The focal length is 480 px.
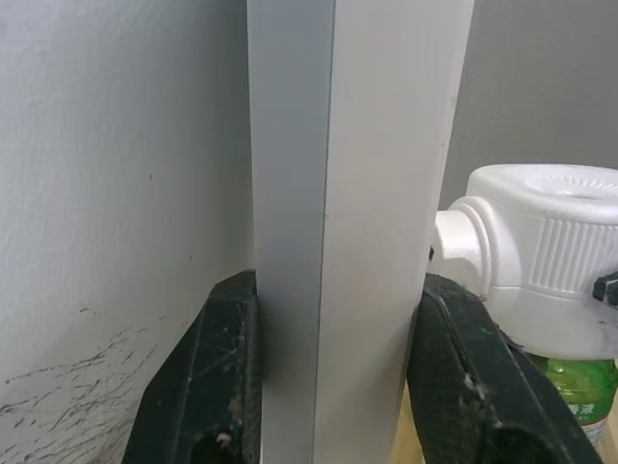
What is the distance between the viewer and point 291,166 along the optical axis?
6.9 centimetres

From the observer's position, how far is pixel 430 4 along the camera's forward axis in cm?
6.3

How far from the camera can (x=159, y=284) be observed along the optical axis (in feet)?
0.358

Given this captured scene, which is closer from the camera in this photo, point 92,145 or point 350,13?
point 350,13

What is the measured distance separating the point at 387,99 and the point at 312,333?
37 mm

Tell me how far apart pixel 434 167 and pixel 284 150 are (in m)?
0.022

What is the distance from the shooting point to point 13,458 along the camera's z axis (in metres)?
0.085

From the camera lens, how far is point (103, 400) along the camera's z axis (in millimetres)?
103

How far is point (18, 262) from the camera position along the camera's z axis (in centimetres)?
7.7

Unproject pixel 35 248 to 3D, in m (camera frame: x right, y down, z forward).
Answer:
(-0.047, 0.003, 0.079)

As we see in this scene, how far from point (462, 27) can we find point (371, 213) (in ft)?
0.092

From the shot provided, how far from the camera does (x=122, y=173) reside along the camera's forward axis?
9.1cm

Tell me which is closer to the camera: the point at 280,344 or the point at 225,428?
the point at 225,428

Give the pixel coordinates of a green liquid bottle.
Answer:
(568, 383)

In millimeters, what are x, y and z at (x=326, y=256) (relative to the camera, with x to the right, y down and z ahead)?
(2, 4, 70)

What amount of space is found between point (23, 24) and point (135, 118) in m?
0.025

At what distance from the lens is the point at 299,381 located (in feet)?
0.271
